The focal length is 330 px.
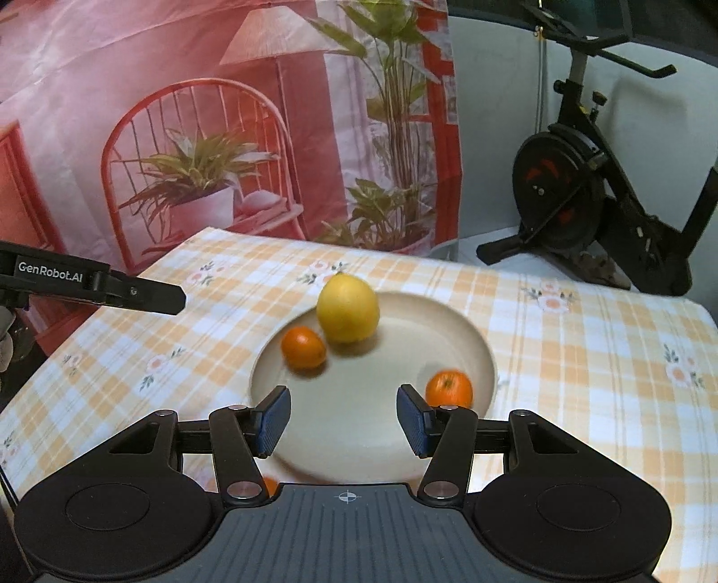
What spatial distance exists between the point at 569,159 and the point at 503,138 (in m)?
0.384

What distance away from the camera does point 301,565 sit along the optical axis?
0.038 meters

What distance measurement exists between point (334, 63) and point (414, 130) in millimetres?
278

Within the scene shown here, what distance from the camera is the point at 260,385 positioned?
26.7 centimetres

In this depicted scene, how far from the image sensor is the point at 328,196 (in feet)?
2.509

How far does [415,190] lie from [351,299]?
0.680 m

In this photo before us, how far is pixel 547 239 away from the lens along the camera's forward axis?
113.2cm

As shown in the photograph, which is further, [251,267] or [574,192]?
[574,192]

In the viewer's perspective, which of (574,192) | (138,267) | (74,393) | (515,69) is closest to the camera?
(74,393)

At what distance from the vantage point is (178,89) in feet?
1.552

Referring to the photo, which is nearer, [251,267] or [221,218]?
[251,267]

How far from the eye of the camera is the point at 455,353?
0.275 m

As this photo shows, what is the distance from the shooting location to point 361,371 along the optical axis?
28.4 centimetres

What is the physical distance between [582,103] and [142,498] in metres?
1.307

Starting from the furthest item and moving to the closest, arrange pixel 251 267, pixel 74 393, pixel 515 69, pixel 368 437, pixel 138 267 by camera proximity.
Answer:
pixel 515 69
pixel 138 267
pixel 251 267
pixel 74 393
pixel 368 437

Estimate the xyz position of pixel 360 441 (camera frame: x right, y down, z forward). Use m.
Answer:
(0.012, 0.093, 0.232)

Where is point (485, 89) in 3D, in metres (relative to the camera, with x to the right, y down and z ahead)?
(0.558, -0.885, 1.015)

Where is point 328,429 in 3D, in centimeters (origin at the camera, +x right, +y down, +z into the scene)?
(-1.2, 8.8, 24.4)

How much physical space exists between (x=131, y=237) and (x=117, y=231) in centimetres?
3.5

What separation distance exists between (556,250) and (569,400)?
115.0cm

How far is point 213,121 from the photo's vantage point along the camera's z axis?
54.4 centimetres

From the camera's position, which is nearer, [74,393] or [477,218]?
[74,393]

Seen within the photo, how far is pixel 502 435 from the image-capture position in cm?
8.3
